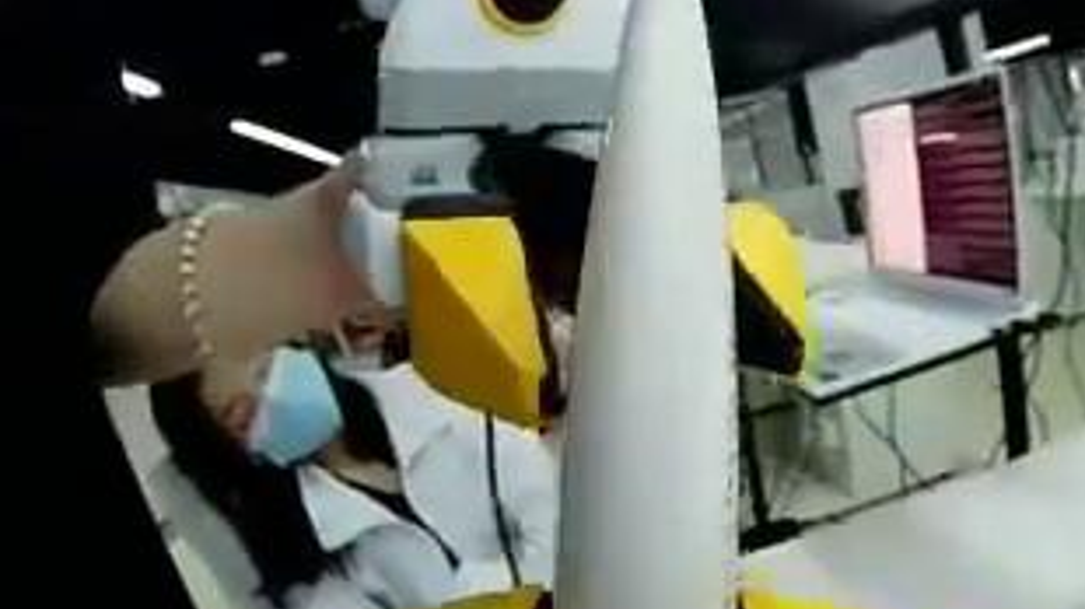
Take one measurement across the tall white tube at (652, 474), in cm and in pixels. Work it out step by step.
True size ≈ 2.2 cm
Edge pixels: (565, 472), (733, 477)
Size in pixels = √((733 − 565)² + (477 − 472)²) = 168 px
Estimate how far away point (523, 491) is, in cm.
87.5
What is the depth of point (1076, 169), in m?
3.113
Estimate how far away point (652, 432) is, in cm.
9.0
